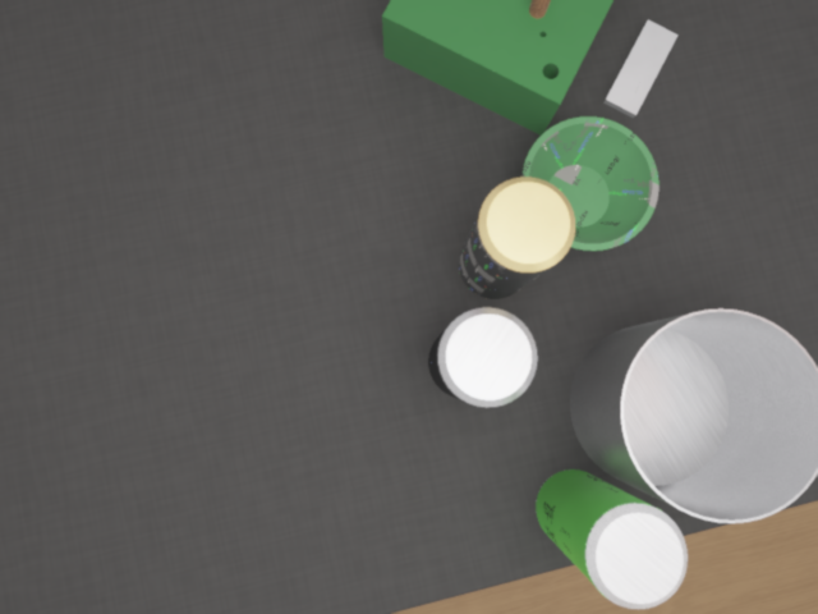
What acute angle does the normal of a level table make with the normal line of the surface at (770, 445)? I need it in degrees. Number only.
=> 90
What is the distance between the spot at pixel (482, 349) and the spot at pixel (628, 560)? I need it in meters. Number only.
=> 0.13
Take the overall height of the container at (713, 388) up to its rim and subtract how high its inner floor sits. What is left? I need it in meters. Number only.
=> 0.11
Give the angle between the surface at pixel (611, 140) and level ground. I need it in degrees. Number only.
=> 63
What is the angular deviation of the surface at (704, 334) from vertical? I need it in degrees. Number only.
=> 0
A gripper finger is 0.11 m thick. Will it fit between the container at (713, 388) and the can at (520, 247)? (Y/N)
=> N
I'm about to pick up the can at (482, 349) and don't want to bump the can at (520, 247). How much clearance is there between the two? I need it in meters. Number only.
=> 0.02
